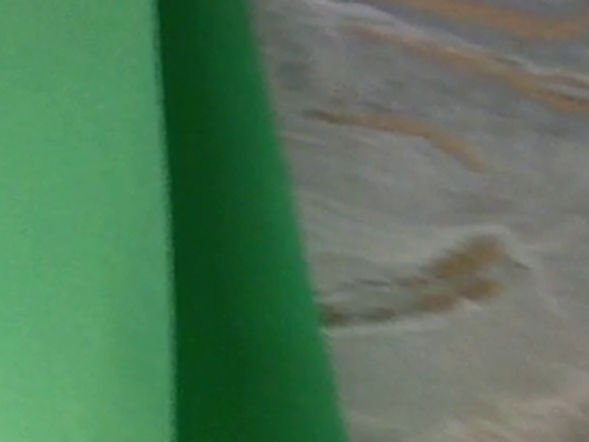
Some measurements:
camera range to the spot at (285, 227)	9 cm
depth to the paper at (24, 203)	12 cm
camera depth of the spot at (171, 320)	11 cm
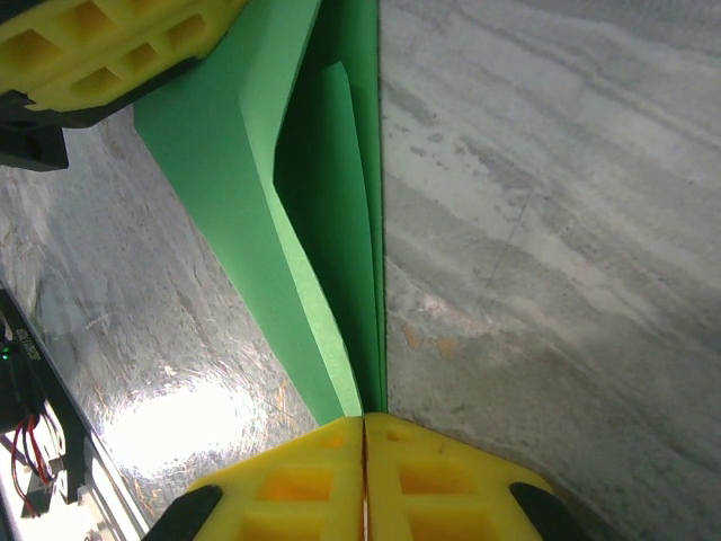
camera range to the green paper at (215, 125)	12 cm
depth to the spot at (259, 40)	10 cm
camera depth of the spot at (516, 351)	7 cm
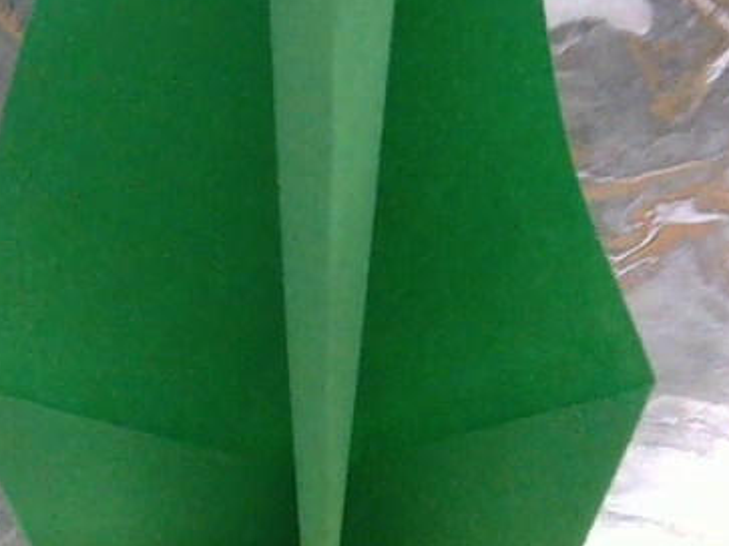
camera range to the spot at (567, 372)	9 cm
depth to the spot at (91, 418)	8 cm
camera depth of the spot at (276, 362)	9 cm
